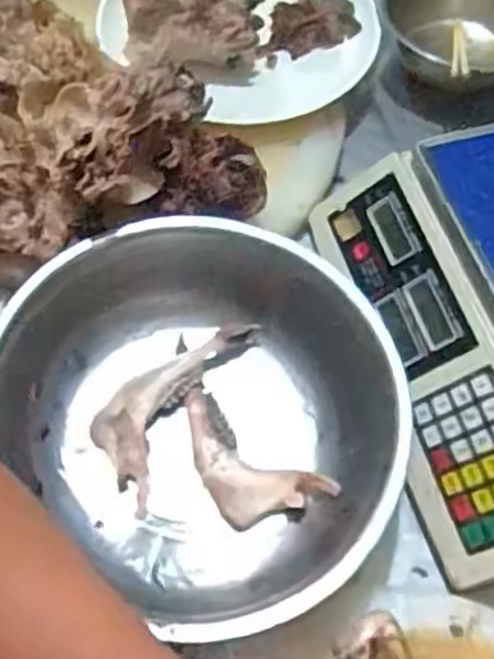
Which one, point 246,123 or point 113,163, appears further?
point 246,123

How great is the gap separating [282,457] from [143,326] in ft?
0.514

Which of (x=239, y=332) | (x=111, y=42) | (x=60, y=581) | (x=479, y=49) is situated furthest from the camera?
(x=479, y=49)

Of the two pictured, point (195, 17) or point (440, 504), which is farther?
point (195, 17)

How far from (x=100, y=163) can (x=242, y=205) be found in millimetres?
125

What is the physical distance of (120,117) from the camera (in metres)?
0.593

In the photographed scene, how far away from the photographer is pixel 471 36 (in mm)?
812

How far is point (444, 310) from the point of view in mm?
613

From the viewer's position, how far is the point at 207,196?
609mm

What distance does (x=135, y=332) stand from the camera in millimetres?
648

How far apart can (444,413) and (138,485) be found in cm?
23.8

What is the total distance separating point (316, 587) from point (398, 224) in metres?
0.304

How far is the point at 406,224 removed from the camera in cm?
64.3

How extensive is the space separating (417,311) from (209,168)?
203 millimetres

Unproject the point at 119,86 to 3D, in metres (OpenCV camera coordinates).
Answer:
(-0.105, -0.201, 0.593)

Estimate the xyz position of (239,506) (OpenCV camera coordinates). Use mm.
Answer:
(-8, 130, 593)

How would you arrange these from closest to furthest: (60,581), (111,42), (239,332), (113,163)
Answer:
(60,581) → (113,163) → (239,332) → (111,42)

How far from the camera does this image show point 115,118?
59.6 centimetres

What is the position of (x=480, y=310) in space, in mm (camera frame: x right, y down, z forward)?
(174, -17, 594)

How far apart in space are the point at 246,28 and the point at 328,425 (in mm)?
379

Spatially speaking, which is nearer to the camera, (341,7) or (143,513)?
(143,513)

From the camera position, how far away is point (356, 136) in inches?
31.17

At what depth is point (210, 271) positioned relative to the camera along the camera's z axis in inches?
24.80
